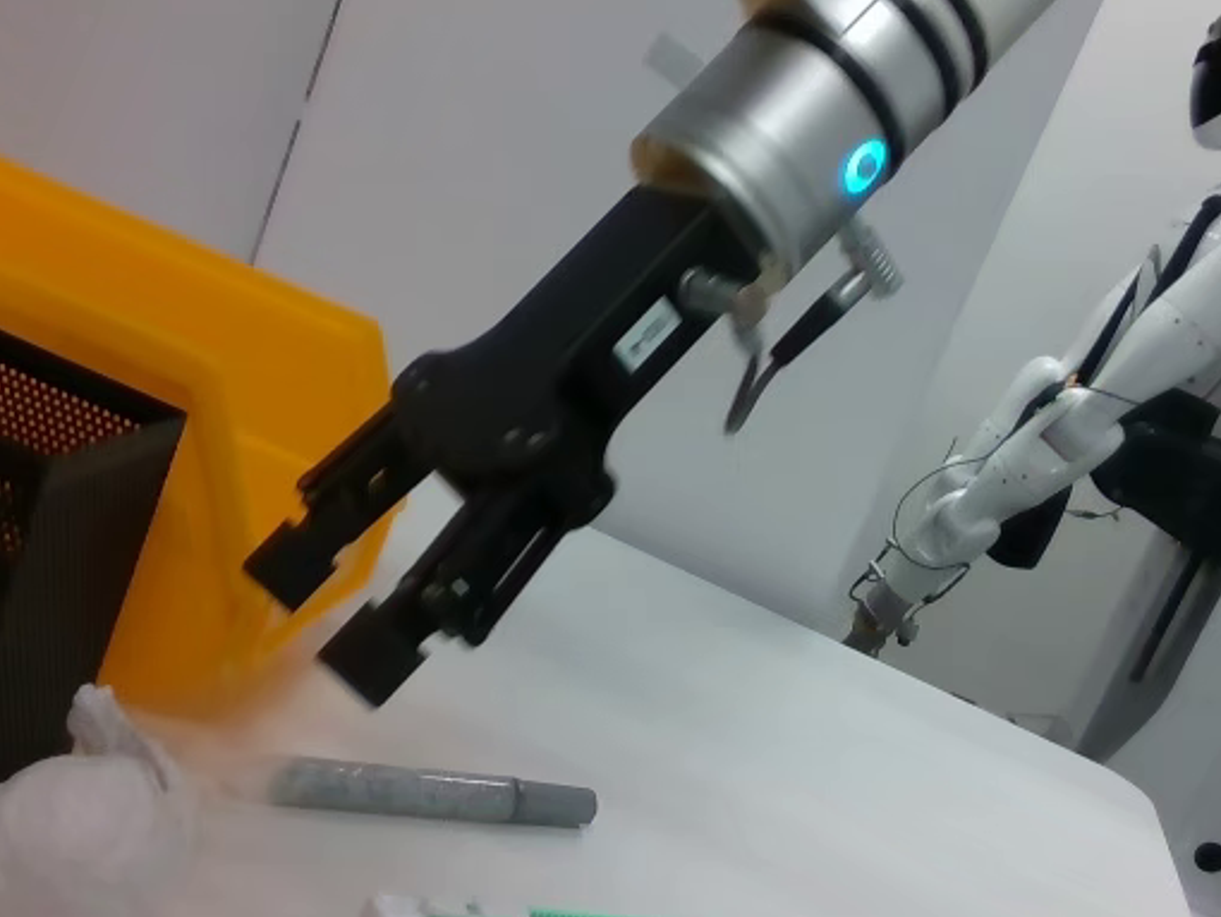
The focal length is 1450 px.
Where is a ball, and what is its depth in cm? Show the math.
Position in the image: (56, 848)
Opposite edges: (9, 779), (151, 912)
Span in the image = sqrt((151 - 9)^2 + (912 - 779)^2) = 195 px
Physical span ≈ 4.8 cm
Distance from the camera = focal length * physical span / span in the image = 1450 * 4.8 / 195 = 35.7 cm
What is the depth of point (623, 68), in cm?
83.7
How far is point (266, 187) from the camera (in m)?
0.88
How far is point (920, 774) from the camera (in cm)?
68.3
